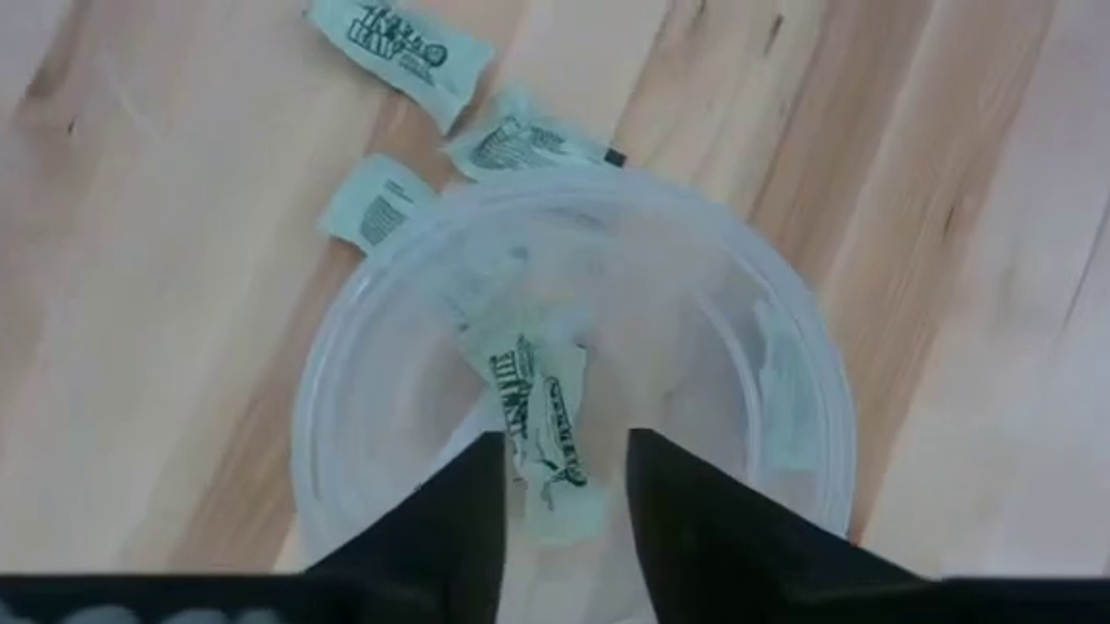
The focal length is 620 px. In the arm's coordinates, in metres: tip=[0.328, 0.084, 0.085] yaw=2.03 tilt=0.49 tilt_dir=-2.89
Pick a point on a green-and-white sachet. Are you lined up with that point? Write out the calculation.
Green-and-white sachet: at (519, 140)
Spot straight below the gripper: (521, 447)
Error right in the image: about -0.001 m
Error up in the image: about 0.099 m
Image right, in the arm's axes = (cos(yaw), sin(yaw)) = (cos(2.03), sin(2.03)) = (-0.443, 0.896)
Image up, in the arm's axes = (-sin(yaw), cos(yaw)) = (-0.896, -0.443)
Move = error right * image right + error up * image up = -0.001 * (-0.443, 0.896) + 0.099 * (-0.896, -0.443) = (-0.088, -0.045) m
Goal = tip + move = (0.328, 0.084) + (-0.088, -0.045) = (0.240, 0.039) m
Distance to move = sqrt((-0.088)^2 + (-0.045)^2) = 0.099 m
Lined up (within 0.02 m)? 0.099 >= 0.02, so no
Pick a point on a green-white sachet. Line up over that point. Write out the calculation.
Green-white sachet: at (383, 194)
Spot straight below the gripper: (521, 447)
Error right in the image: about -0.044 m
Error up in the image: about 0.080 m
Image right, in the arm's axes = (cos(yaw), sin(yaw)) = (cos(2.03), sin(2.03)) = (-0.443, 0.896)
Image up, in the arm's axes = (-sin(yaw), cos(yaw)) = (-0.896, -0.443)
Move = error right * image right + error up * image up = -0.044 * (-0.443, 0.896) + 0.080 * (-0.896, -0.443) = (-0.052, -0.075) m
Goal = tip + move = (0.328, 0.084) + (-0.052, -0.075) = (0.276, 0.009) m
Distance to move = sqrt((-0.052)^2 + (-0.075)^2) = 0.091 m
Lined up before moving (within 0.02 m)? 0.091 >= 0.02, so no
